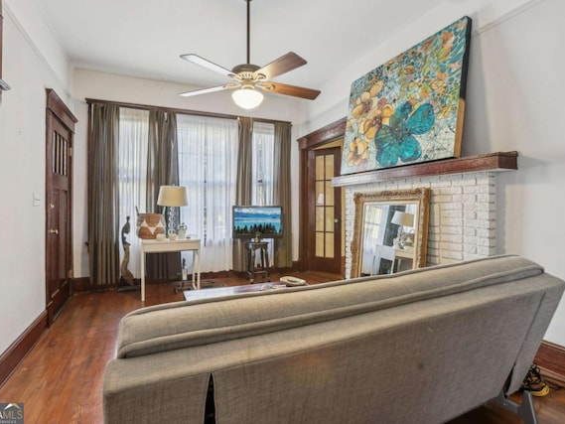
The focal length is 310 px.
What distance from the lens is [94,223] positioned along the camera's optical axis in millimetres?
4133

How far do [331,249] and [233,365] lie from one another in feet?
15.8

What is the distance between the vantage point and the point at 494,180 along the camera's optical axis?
2469mm

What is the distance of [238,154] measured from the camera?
4998mm

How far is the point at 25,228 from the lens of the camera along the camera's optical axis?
2.46m

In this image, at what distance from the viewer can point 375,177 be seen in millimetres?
3436

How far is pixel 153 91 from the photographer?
4.49 meters

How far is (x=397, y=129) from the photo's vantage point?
3.18m

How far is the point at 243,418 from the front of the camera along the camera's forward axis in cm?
76

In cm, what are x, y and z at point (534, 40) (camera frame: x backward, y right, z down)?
(-225, 182, -124)

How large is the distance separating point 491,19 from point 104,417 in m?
3.41

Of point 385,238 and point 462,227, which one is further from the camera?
point 385,238

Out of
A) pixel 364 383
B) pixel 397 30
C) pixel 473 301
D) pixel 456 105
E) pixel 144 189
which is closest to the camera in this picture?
pixel 364 383

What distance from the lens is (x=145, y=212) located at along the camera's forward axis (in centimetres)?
441

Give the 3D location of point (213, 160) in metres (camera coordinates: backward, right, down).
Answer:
(-4.87, -1.10, -0.82)

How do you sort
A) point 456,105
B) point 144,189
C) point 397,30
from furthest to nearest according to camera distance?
point 144,189
point 397,30
point 456,105

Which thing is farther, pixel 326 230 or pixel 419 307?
pixel 326 230

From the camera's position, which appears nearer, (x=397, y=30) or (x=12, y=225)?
(x=12, y=225)

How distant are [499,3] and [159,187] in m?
4.24

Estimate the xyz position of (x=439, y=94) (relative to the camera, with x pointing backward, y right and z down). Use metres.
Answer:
(-2.77, 1.40, -1.05)

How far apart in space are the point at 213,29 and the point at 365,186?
245cm

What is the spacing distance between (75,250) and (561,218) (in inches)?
203

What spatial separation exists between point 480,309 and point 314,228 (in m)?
4.40
